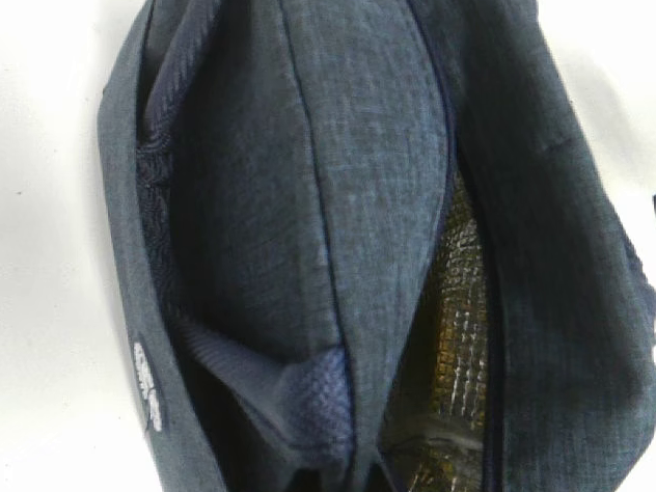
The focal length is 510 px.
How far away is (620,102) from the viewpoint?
1.543 feet

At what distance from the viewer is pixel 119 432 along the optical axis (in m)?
0.277

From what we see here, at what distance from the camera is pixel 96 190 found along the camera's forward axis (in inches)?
11.83

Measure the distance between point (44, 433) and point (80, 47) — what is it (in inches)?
8.85

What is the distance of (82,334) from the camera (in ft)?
0.922

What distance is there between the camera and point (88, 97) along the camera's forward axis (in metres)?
0.311

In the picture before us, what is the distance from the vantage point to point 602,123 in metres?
0.457

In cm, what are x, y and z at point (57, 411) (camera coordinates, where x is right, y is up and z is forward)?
(-14.0, -8.5, 26.9)

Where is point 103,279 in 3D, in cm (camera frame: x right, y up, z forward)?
(-12.7, -1.9, 29.1)

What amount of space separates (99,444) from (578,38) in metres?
0.501

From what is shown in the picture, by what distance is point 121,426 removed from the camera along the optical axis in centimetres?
27.8

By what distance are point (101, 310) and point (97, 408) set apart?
0.168 feet

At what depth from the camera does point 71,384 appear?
0.274 meters

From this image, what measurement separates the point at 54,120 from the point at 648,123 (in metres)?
0.493

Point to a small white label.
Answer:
(147, 384)

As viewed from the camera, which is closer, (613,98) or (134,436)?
(134,436)

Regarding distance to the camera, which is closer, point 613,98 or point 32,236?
point 32,236
